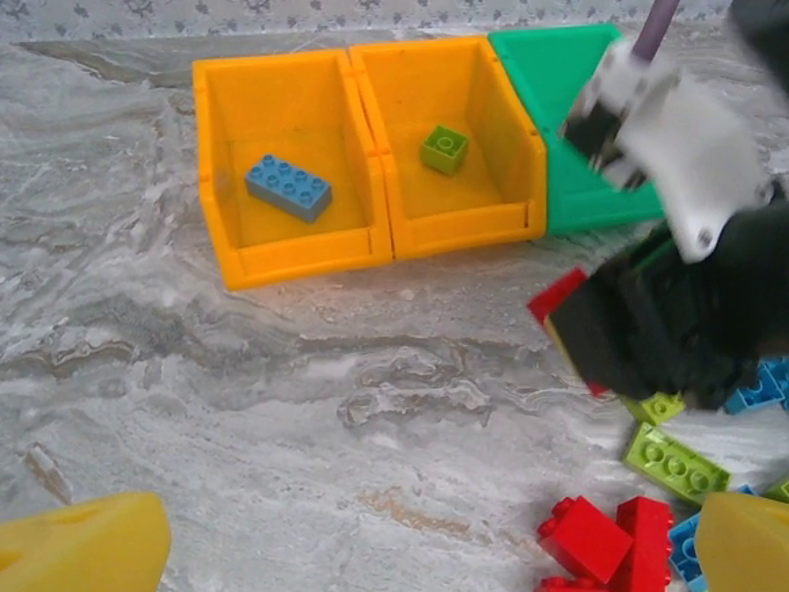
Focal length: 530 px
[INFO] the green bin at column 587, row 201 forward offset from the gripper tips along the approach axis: 34.4 centimetres
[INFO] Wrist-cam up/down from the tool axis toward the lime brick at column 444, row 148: up
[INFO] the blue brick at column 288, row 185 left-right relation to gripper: left
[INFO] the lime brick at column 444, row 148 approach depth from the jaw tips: 40.7 centimetres
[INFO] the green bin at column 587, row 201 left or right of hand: right
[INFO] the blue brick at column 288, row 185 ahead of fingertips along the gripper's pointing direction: 35.9 centimetres
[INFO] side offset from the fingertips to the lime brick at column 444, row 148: right by 1.2 centimetres
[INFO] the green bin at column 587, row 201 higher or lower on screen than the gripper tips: higher
